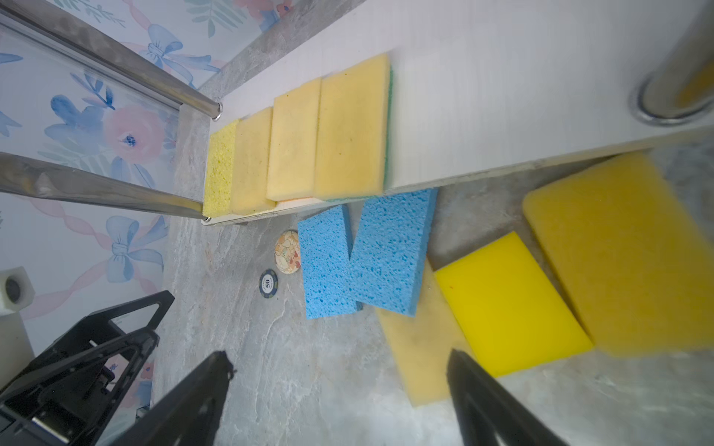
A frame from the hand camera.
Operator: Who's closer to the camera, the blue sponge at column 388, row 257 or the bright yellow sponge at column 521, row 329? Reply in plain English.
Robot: I'd say the bright yellow sponge.
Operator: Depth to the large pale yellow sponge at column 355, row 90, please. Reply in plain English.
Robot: The large pale yellow sponge at column 355, row 90 sits about 22.7 centimeters away.
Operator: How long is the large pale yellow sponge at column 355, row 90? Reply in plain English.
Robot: Approximately 11.6 centimeters.
